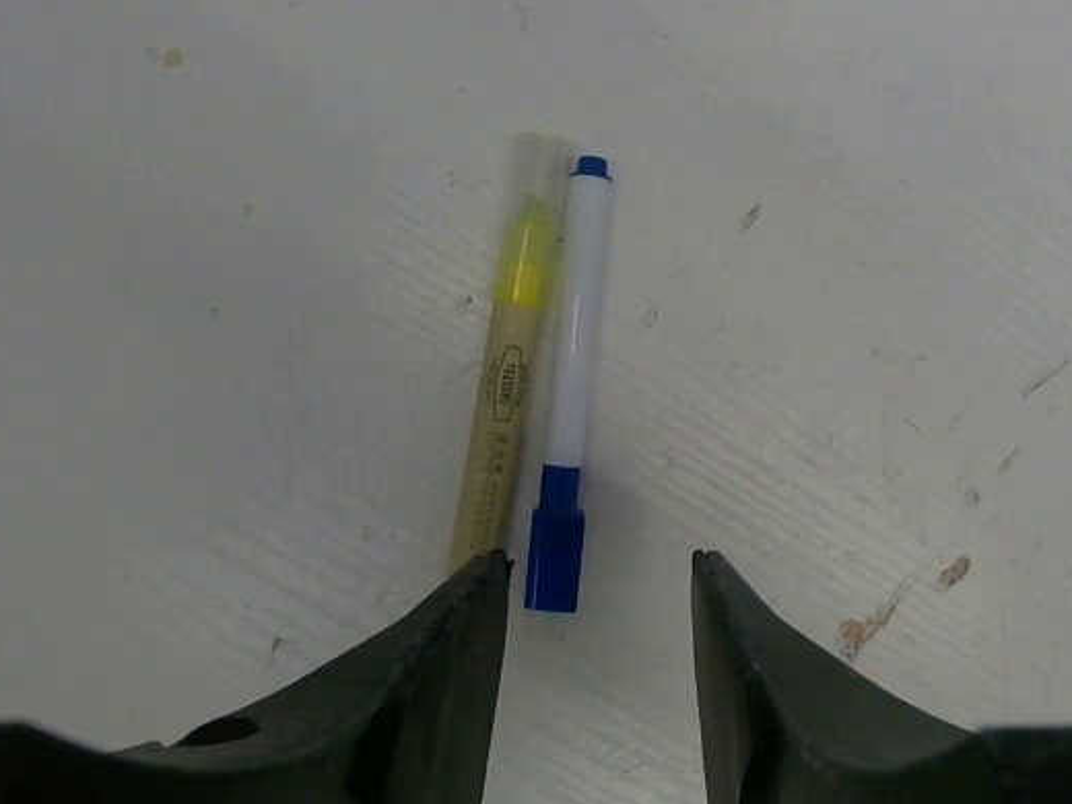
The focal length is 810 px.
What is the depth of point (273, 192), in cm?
18.3
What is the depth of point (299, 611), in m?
0.19
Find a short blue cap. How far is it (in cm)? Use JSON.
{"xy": [559, 518], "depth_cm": 18.4}
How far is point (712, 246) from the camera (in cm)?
19.2
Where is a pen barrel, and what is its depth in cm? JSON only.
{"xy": [590, 190], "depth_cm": 18.6}
